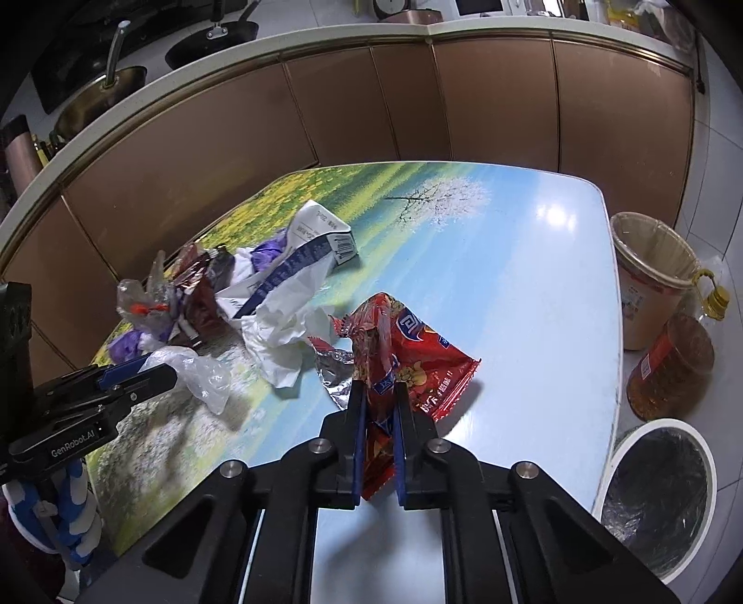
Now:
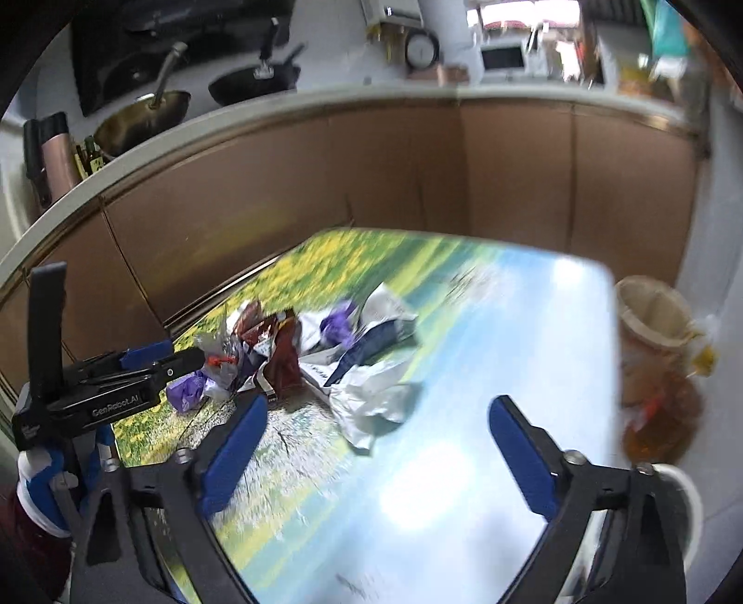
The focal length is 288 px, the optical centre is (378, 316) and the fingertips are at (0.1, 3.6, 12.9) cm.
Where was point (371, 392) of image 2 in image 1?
[283, 314]
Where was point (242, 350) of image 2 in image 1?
[175, 296]
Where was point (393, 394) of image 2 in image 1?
[310, 312]
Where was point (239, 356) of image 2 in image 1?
[171, 303]
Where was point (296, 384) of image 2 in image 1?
[213, 321]
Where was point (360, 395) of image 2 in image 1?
[270, 320]
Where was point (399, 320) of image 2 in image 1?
[332, 236]
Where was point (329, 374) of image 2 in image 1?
[243, 304]
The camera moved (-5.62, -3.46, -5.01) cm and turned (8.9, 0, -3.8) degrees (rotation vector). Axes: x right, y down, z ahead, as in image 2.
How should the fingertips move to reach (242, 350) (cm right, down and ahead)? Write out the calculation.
Same point in image 1: (175, 296)
Lens distortion: too large to triangulate
Estimated depth ≈ 29.2 cm
Right of the camera ≈ -15.1 cm
Down from the camera ≈ 3.7 cm
Offset = (right, down, depth) - fingertips = (-15.1, 3.7, 29.2) - (0.1, 3.6, 12.9) = (-15.2, 0.1, 16.3) cm
Between the fingers? no
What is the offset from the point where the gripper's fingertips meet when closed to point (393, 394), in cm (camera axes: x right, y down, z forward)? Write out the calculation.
Same point in image 1: (310, 312)
Lens distortion: small
With the camera's turn undone = (310, 312) rotated by (-8.9, 0, 3.8) degrees = (308, 352)
Disparity in x = 308 - 393 = -85 px
Pixels from centre = 308 - 378 = -70 px
Depth = (focal length · move right - pixels from centre · move ahead) / disparity = (288 · (-5.62) - (-70) · (-5.01)) / (-85) = (-1618.56 - 350.7) / (-85) = -1969.26 / (-85) = 23.2 cm
Right of the camera ≈ 1.3 cm
Down from the camera ≈ 6.5 cm
Offset = (right, down, depth) - fingertips = (1.3, 6.5, 23.2) - (0.1, 3.6, 12.9) = (1.2, 2.9, 10.3) cm
Between the fingers? no
